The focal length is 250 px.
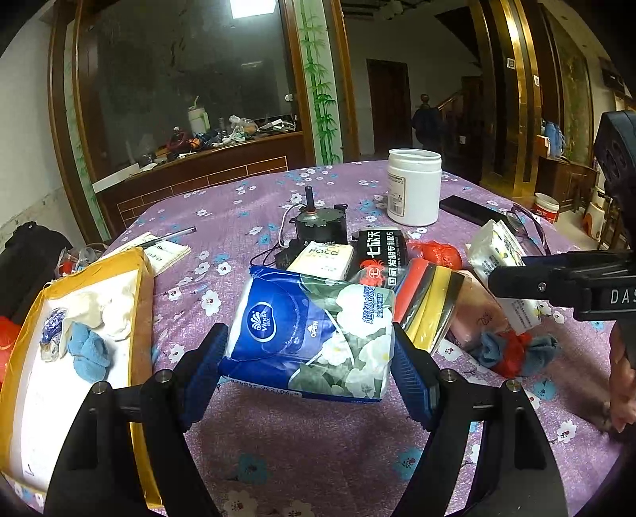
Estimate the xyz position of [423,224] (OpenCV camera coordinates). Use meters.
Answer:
(0.175, -0.053, 0.331)

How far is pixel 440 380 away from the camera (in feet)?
0.223

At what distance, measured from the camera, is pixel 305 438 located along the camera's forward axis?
4.89 inches

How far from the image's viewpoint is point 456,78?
10.285ft

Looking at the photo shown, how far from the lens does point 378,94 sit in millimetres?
3713

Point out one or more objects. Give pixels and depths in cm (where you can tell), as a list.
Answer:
- open yellow-edged box [137, 314]: 17.8 cm
- blue cloth [86, 352]
- counter [318, 449]: 11.6 cm
- blue tissue pack [314, 334]: 9.7 cm

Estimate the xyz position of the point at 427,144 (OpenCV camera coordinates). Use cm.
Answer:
(160.3, -153.6, 269.3)

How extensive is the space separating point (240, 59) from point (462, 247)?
52.25 inches

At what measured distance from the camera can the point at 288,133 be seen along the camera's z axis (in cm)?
106.5

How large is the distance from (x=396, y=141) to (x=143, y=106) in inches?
176.07

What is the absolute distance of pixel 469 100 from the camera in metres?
2.170

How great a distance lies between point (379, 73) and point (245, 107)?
13.212 ft

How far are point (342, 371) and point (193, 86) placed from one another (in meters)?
1.428

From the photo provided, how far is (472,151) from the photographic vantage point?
7.593ft

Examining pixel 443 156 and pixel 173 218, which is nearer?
pixel 173 218

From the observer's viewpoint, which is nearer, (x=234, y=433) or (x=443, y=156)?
(x=234, y=433)

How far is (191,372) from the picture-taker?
0.240ft

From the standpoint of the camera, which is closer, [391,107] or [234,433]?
[234,433]
